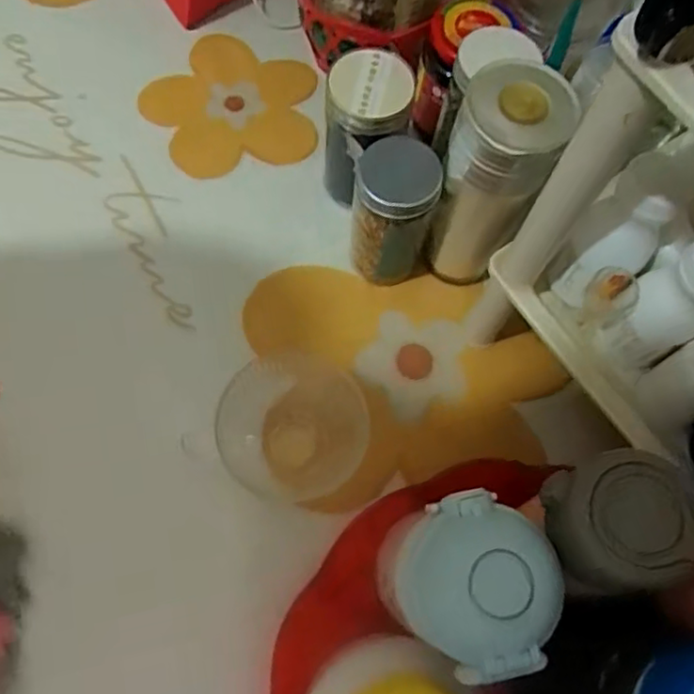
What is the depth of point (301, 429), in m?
0.453
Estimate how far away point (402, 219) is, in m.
0.463
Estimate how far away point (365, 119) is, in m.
0.483
